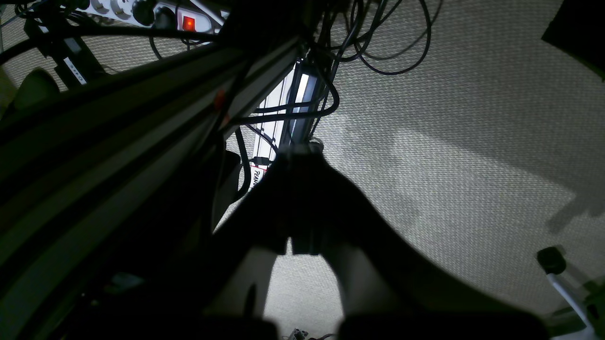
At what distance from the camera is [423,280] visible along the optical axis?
0.054 m

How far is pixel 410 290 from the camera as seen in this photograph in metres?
0.051

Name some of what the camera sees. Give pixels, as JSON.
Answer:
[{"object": "chair caster", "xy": [550, 260]}]
